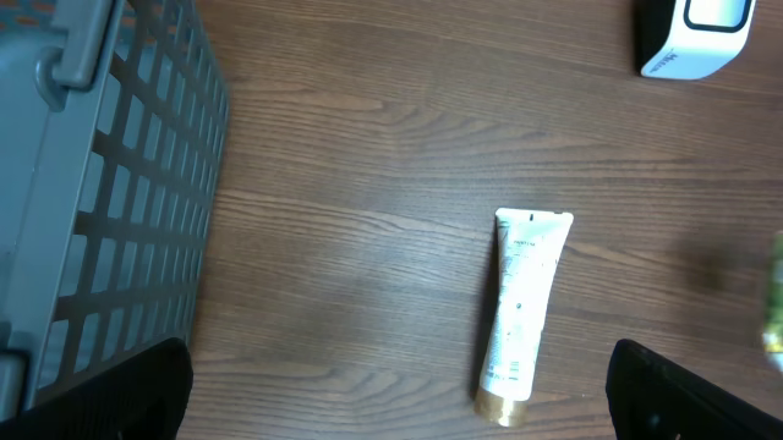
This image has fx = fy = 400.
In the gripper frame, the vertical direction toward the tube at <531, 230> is down.
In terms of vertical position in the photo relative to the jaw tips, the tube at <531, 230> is further up.
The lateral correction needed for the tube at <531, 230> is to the right.
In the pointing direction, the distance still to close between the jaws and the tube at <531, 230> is 28.5 cm.
